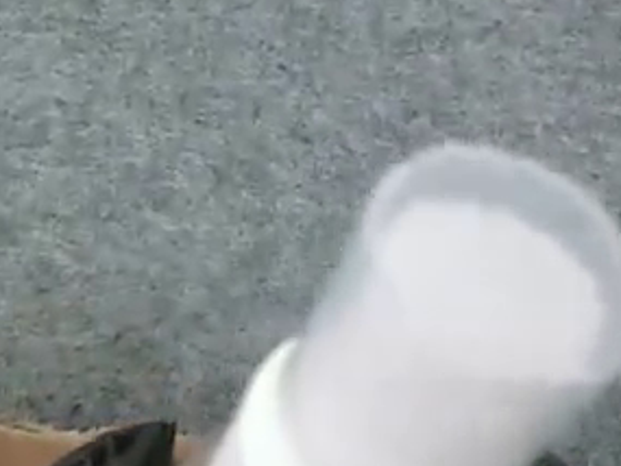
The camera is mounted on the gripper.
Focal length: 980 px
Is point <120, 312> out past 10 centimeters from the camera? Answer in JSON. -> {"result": true}
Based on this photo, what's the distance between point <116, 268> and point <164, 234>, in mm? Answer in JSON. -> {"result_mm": 19}
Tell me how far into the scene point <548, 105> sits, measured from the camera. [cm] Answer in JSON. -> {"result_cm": 34.9}
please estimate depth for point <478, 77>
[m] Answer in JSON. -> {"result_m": 0.351}
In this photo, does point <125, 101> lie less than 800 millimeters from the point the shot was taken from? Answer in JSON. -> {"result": true}
